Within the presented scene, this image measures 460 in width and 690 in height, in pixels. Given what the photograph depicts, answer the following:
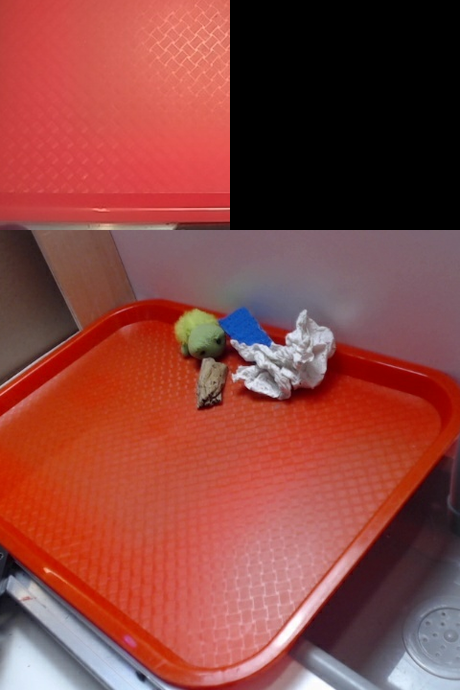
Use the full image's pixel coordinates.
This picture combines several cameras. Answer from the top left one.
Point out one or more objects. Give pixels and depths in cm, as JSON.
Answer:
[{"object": "red tray", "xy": [173, 79], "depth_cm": 28.9}]

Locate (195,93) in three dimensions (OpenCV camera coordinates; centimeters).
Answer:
(6.1, -1.6, 28.4)

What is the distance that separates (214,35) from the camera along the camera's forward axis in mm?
284

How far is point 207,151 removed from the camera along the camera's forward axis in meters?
0.280

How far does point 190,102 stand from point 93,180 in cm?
9.4

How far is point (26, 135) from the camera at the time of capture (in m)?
0.308

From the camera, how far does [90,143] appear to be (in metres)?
0.298

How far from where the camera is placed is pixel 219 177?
0.277m

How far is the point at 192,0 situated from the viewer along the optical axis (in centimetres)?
28.9

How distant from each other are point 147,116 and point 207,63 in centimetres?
6.1

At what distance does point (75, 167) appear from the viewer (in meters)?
0.299

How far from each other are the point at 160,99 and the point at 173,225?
0.096 meters

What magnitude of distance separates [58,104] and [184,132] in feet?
0.330

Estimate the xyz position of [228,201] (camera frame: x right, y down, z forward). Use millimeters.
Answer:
(81, 64, 270)

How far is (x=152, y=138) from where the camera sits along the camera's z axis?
0.948 feet
